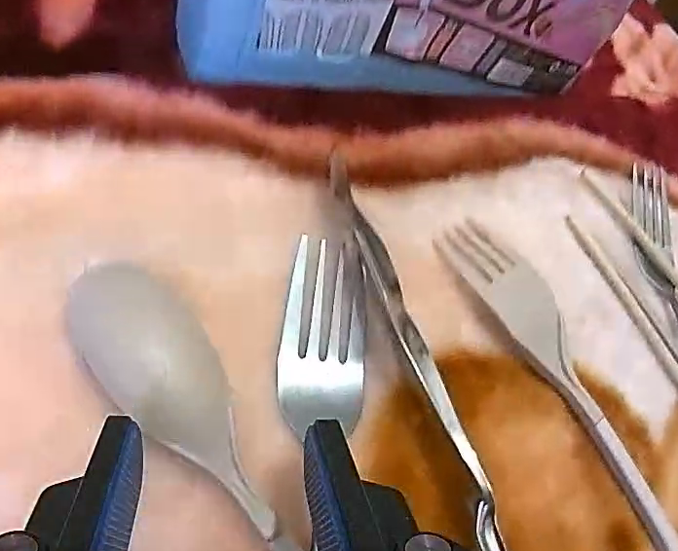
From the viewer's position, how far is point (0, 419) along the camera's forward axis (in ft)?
0.40

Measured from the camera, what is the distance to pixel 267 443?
0.476 feet

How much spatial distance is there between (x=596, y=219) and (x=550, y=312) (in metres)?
0.07

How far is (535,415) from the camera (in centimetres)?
17.6

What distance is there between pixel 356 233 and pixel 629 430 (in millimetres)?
117

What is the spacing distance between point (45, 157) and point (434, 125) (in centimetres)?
13.9

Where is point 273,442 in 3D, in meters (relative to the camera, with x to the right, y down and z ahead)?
(-0.016, 0.042, 0.145)

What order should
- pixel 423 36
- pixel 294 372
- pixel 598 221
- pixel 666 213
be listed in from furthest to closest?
pixel 666 213 → pixel 598 221 → pixel 423 36 → pixel 294 372

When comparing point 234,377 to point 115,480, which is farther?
point 234,377

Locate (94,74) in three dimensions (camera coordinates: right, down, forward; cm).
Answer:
(-8.0, -6.8, 18.1)

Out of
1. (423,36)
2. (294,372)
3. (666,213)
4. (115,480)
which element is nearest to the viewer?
(115,480)

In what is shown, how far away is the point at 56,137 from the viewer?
6.40 inches

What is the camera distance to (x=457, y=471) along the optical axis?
0.519ft

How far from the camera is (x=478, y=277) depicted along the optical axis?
0.18m

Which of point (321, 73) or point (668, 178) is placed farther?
point (668, 178)

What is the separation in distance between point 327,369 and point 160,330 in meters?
0.05

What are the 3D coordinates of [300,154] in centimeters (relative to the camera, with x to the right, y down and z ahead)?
(-1.2, -3.9, 19.0)

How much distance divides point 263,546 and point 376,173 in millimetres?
121

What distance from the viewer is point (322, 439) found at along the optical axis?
0.357ft

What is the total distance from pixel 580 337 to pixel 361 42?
0.13m

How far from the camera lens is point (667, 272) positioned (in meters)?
0.23

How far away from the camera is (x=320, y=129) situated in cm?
19.9

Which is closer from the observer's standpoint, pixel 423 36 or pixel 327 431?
pixel 327 431
